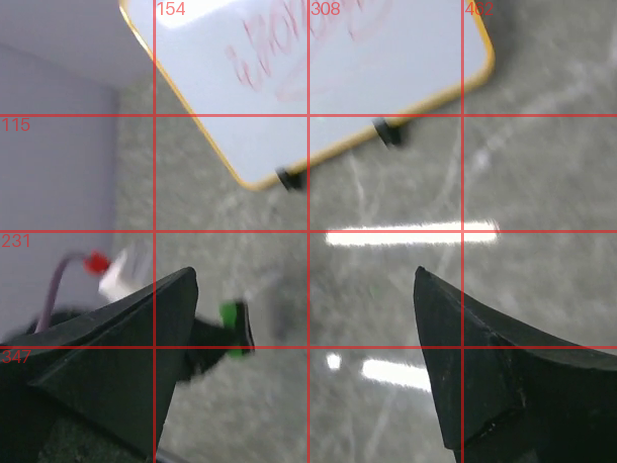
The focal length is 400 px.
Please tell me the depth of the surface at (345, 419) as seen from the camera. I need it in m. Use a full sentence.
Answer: The estimated depth of the surface at (345, 419) from the camera is 0.470 metres.
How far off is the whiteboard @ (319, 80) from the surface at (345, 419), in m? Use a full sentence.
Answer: The actual distance between the surface at (345, 419) and the whiteboard @ (319, 80) is close to 0.391 metres.
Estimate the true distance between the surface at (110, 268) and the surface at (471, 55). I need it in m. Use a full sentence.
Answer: The real-world distance between the surface at (110, 268) and the surface at (471, 55) is approximately 0.406 metres.
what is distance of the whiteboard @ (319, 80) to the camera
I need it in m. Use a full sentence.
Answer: The range from the camera to the whiteboard @ (319, 80) is 0.433 metres.
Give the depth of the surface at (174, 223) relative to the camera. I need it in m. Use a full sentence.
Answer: The distance from the camera to the surface at (174, 223) is 0.699 metres.
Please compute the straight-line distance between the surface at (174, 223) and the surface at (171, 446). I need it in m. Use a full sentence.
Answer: The estimated distance from the surface at (171, 446) to the surface at (174, 223) is 0.376 metres.
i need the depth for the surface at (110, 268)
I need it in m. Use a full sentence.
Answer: Seen from the camera, the surface at (110, 268) lies at a depth of 0.399 metres.
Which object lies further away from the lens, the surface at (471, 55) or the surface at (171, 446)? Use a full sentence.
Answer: Of the surface at (471, 55) and the surface at (171, 446), the more remote from the camera is the surface at (171, 446).
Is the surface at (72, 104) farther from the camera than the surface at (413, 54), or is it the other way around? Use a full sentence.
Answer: Seen from the camera, of the surface at (72, 104) and the surface at (413, 54) the further one is the surface at (72, 104).
